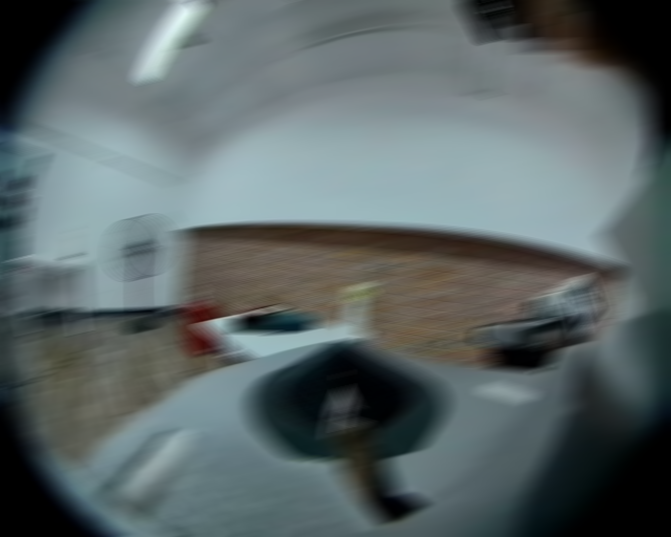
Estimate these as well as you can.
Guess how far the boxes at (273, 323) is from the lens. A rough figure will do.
Approx. 775 millimeters

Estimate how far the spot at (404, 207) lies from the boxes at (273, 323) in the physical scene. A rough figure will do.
Approx. 959 millimeters

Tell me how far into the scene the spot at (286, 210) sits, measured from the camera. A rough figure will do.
Approx. 1101 millimeters

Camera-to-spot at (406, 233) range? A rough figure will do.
Approx. 948 millimeters

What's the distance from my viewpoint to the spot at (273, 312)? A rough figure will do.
Approx. 1004 millimeters

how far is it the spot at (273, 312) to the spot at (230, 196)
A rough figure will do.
Approx. 1296 millimeters

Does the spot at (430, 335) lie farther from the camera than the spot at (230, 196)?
No

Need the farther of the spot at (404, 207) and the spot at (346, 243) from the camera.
The spot at (346, 243)

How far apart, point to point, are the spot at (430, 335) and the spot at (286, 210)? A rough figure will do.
Approx. 1283 millimeters

